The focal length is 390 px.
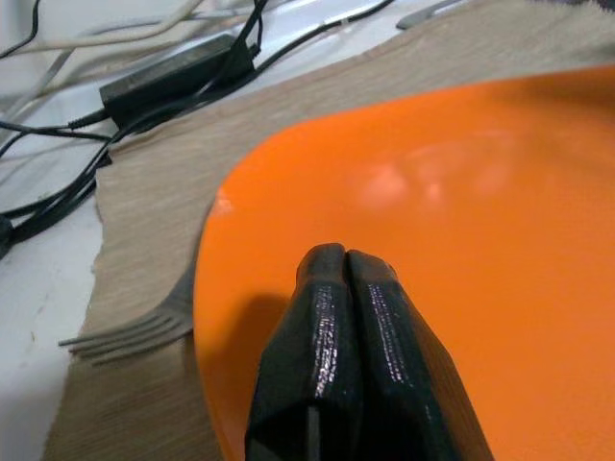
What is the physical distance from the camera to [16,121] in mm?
348

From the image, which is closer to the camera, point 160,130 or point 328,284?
point 328,284

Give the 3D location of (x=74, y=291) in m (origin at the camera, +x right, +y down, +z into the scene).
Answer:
(-0.125, 0.032, 0.203)

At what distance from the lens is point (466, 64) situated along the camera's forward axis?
26.1 centimetres

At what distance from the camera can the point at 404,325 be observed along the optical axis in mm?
66

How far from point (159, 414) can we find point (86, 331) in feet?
0.221

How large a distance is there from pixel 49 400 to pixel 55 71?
0.311 m

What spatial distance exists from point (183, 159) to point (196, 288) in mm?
136

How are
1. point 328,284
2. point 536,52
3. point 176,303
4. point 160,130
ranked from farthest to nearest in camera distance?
point 160,130, point 536,52, point 176,303, point 328,284

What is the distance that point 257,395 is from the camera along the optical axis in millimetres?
62

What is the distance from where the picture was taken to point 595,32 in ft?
0.797

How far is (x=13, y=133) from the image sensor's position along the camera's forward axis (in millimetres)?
337

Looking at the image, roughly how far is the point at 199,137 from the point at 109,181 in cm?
6.7

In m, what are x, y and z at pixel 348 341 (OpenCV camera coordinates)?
(0.006, 0.018, 0.064)

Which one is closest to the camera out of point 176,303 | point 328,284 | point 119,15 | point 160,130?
point 328,284

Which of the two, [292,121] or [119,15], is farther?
[119,15]

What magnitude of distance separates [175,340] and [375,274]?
4.17 inches

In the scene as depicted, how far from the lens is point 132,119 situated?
12.96 inches

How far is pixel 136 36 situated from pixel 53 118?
4.19 inches

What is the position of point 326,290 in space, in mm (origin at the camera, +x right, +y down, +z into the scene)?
(3, 11, 73)

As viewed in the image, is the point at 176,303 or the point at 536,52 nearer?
the point at 176,303

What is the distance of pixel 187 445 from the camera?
12.2cm

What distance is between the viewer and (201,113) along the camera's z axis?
0.304m
